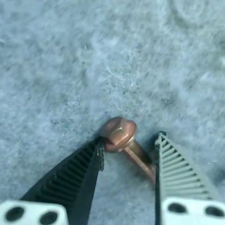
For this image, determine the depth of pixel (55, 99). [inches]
Approximately 4.2 inches.
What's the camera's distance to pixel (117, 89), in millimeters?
Approximately 110 millimeters.
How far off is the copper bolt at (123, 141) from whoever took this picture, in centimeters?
Approximately 10.9 centimeters.
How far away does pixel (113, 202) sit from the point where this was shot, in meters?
Approximately 0.129 meters.
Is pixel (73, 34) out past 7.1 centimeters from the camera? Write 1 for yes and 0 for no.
1
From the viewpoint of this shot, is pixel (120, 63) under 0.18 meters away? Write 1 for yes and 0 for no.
1
